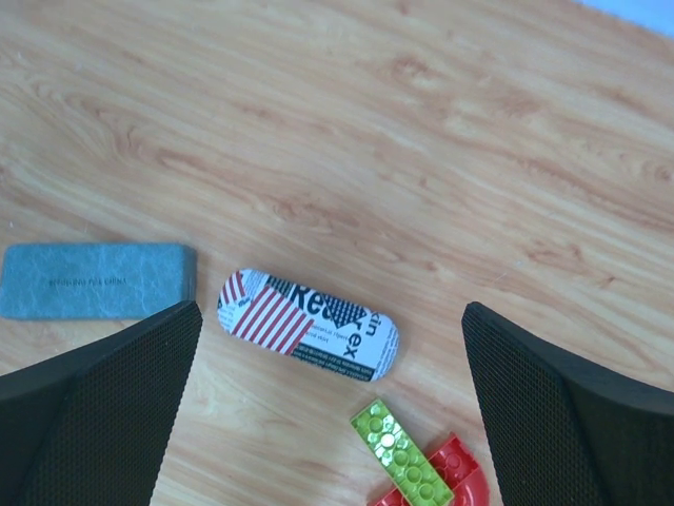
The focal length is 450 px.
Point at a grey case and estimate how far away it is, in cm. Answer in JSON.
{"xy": [86, 279], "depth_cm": 38.9}
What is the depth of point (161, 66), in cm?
46.9
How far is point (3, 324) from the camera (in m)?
0.415
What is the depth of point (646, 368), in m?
0.409
